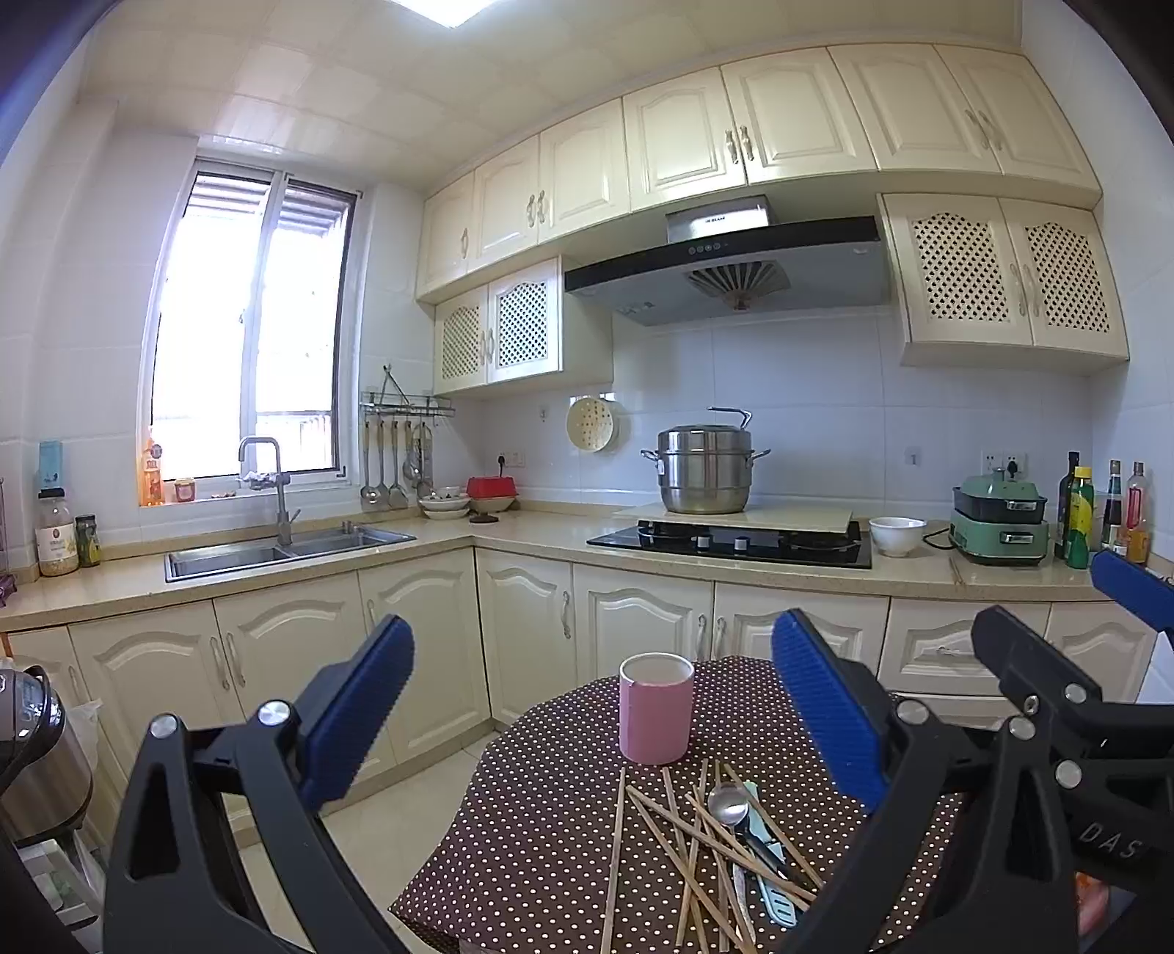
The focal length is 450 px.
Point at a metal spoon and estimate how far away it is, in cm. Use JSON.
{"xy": [728, 802], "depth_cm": 31.7}
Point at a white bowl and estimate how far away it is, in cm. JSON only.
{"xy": [897, 534], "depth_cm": 87.1}
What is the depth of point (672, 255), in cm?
103.7
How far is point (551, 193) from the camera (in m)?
1.32
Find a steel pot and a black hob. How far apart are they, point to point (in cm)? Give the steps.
Steel pot: at (705, 470), depth ≈ 119.6 cm
Black hob: at (734, 544), depth ≈ 106.0 cm
Offset across the image ≈ 18.9 cm
Depth offset = 119.6 - 106.0 = 13.6 cm
Total distance = √(offset across the image² + depth offset²) = √(18.9² + 13.6²) = 23.3 cm
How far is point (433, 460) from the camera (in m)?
1.94
